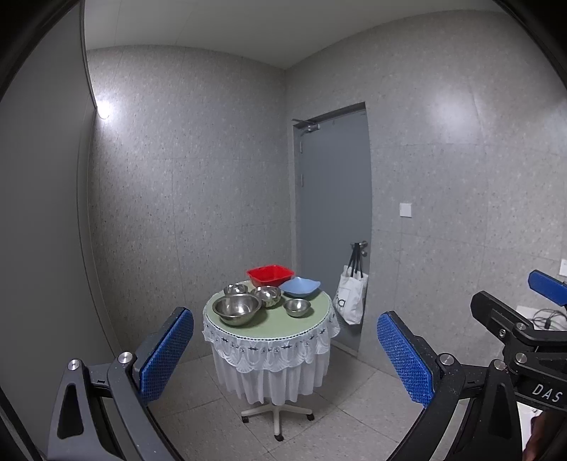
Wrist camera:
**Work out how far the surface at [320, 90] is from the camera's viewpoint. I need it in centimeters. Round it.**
171 cm

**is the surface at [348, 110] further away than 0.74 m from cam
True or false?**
True

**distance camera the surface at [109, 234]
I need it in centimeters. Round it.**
129 cm

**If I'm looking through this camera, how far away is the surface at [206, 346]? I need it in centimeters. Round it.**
188 cm

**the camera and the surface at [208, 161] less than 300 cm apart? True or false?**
True

